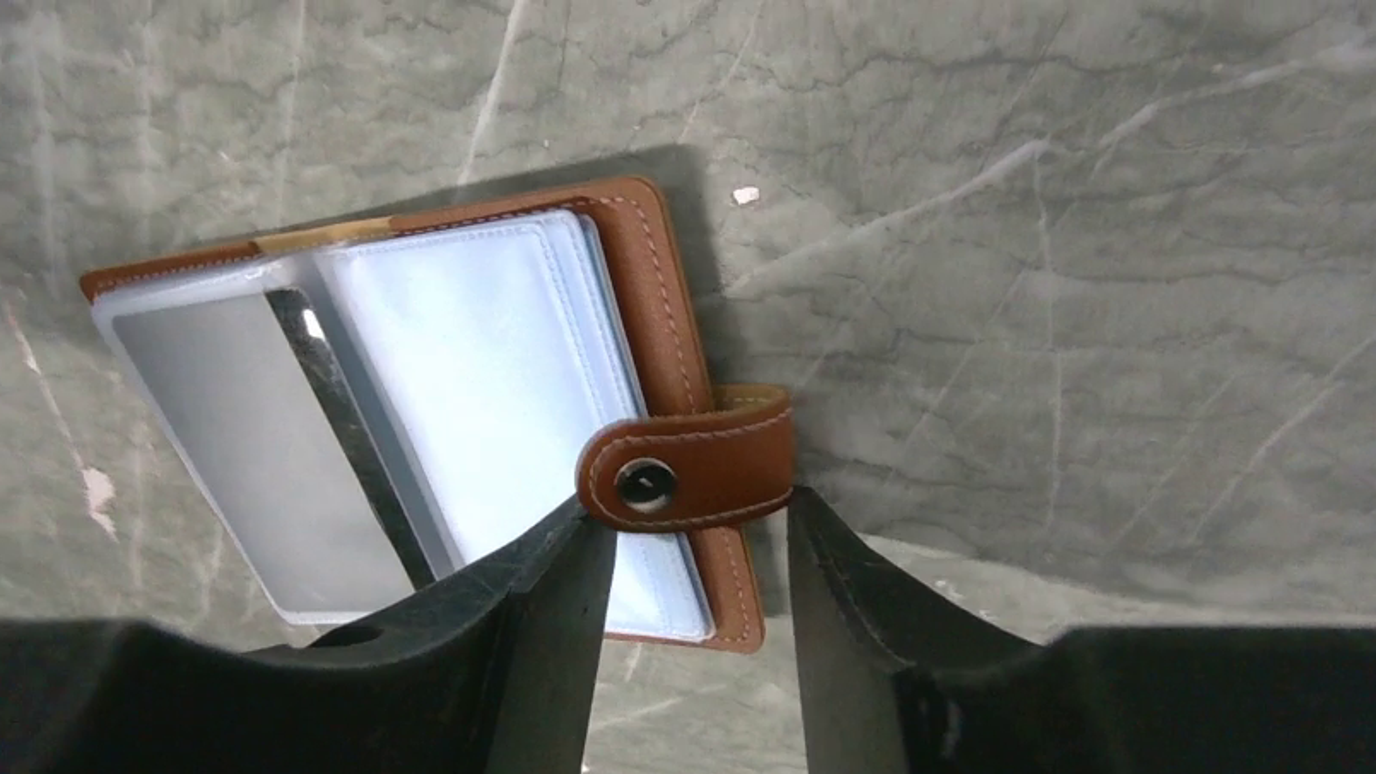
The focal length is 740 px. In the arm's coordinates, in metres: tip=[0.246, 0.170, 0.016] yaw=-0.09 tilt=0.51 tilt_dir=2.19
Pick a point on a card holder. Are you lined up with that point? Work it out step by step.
Card holder: pixel (715, 431)
Going straight down, the gripper lands at: (713, 477)
Offset right in the image: about 0.009 m
Offset up in the image: about 0.025 m
Image right, in the arm's axes = (cos(yaw), sin(yaw)) = (cos(-0.09), sin(-0.09)) = (0.996, -0.090)
Image up, in the arm's axes = (-sin(yaw), cos(yaw)) = (0.090, 0.996)
Move = offset right * image right + offset up * image up = 0.009 * (0.996, -0.090) + 0.025 * (0.090, 0.996) = (0.011, 0.024) m
Goal = tip + move = (0.246, 0.170) + (0.011, 0.024) = (0.257, 0.194) m
Distance to move = sqrt(0.011^2 + 0.024^2) = 0.026 m
Lined up (within 0.02 m)? 0.026 >= 0.02, so no
